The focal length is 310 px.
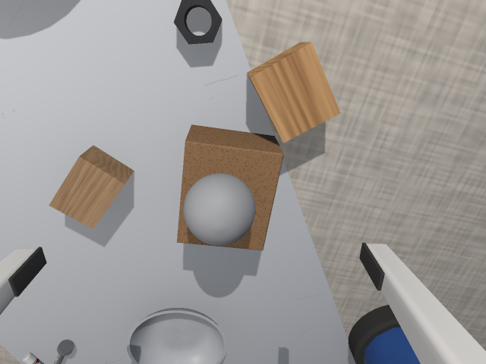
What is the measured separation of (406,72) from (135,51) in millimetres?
189

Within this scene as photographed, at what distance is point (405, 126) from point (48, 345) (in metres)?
0.388

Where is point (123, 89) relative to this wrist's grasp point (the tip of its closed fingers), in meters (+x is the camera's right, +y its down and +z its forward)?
(-0.070, -0.087, 0.117)

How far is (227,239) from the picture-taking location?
0.573 ft

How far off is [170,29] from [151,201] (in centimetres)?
12.9

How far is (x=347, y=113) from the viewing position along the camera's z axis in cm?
23.4

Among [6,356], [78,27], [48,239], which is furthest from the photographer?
[6,356]

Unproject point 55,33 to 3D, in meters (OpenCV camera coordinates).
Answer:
(-0.120, -0.096, 0.202)

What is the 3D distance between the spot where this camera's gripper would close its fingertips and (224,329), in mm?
252

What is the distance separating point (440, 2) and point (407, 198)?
0.146 m

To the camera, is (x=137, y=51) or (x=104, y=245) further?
(x=104, y=245)

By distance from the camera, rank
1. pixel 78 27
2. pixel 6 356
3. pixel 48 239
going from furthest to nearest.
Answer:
1. pixel 6 356
2. pixel 48 239
3. pixel 78 27

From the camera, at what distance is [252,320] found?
0.316 m

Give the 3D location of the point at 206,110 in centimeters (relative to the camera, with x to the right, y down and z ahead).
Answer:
(-2.7, -5.1, 22.7)

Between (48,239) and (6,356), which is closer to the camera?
(48,239)

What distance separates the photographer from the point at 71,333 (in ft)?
1.015

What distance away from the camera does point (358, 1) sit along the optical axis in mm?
204

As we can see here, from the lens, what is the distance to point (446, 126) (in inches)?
9.54

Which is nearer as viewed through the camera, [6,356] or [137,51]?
[137,51]

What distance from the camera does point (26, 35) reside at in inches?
7.92

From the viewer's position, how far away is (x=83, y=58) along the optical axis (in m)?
0.209

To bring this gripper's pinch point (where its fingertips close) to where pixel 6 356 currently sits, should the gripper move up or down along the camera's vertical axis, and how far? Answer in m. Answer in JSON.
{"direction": "down", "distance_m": 0.154}

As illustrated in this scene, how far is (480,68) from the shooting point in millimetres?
226

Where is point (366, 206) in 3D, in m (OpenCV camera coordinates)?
(0.106, 0.021, 0.268)

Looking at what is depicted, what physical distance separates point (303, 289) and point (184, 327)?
12.3cm

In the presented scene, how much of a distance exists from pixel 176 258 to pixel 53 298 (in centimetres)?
12.3
